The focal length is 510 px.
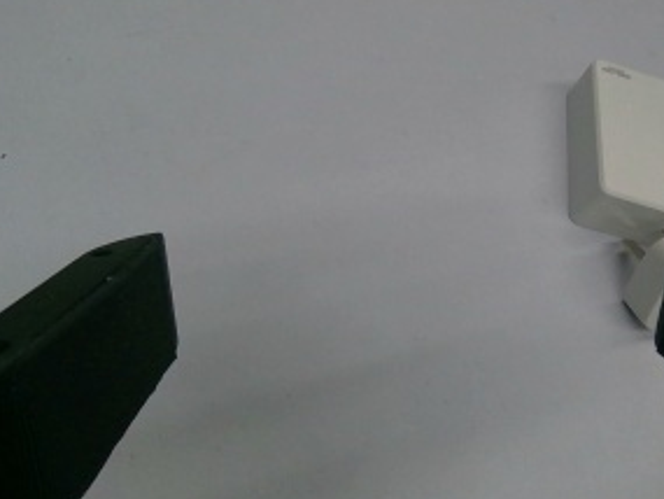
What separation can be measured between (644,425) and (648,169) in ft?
0.345

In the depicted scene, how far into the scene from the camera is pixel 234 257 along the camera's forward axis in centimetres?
17.8

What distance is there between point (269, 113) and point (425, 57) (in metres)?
0.089

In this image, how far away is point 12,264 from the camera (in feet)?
0.558

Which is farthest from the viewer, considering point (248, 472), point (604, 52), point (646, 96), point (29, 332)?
point (604, 52)

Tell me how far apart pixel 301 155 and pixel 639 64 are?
213 mm

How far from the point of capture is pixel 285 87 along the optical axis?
0.221 m

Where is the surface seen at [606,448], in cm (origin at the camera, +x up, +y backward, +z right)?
(-6.8, -16.3, 9.3)

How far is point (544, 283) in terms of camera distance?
193 mm

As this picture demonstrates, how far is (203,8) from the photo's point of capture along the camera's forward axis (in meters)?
0.241

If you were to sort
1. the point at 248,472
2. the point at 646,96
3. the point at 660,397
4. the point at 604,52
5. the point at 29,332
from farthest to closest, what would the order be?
the point at 604,52
the point at 646,96
the point at 660,397
the point at 248,472
the point at 29,332

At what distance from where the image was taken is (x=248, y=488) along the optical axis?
0.481 ft

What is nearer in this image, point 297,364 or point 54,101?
point 297,364

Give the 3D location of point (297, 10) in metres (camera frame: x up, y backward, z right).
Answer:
(0.117, -0.249, -0.017)

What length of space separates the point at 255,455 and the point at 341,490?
2.7 centimetres

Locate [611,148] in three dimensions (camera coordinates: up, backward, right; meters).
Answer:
(0.043, -0.204, 0.119)

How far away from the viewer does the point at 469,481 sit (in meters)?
0.153

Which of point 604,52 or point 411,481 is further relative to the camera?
point 604,52

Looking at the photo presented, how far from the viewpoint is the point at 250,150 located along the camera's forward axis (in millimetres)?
201

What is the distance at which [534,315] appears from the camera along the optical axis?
184mm

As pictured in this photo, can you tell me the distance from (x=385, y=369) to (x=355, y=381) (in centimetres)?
1.1

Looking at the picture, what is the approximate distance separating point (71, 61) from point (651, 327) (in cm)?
25.3

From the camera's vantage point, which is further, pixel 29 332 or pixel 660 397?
pixel 660 397
